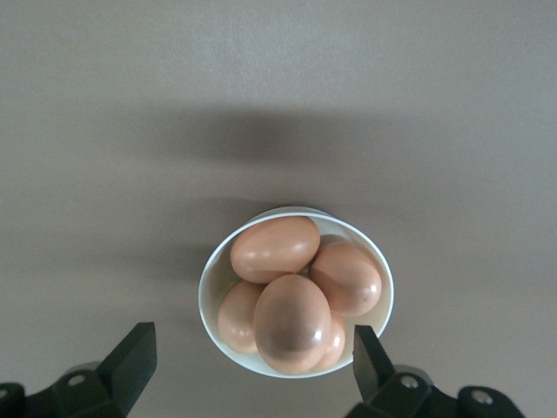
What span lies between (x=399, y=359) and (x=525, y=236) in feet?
0.44

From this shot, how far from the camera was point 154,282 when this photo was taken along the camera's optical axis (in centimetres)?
24.7

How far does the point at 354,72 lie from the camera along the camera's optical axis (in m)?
0.20

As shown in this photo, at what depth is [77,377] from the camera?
106mm

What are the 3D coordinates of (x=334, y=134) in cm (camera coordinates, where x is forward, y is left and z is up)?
(21.5, -3.5, 4.8)

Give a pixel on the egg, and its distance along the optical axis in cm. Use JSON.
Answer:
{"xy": [291, 323], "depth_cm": 17.5}

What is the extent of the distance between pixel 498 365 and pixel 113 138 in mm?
343

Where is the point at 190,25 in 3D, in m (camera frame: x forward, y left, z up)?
(0.194, 0.053, 0.107)

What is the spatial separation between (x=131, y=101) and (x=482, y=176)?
0.23 m

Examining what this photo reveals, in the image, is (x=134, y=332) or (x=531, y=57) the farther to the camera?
(x=531, y=57)

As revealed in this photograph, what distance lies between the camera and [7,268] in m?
0.24

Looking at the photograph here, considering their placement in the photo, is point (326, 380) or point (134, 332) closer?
point (134, 332)

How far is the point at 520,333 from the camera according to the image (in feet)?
0.88

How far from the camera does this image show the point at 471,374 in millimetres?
281

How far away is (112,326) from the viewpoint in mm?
260

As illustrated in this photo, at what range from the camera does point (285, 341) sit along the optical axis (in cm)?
17.4

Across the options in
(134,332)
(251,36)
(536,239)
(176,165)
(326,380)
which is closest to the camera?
(134,332)

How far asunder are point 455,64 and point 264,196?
144 millimetres
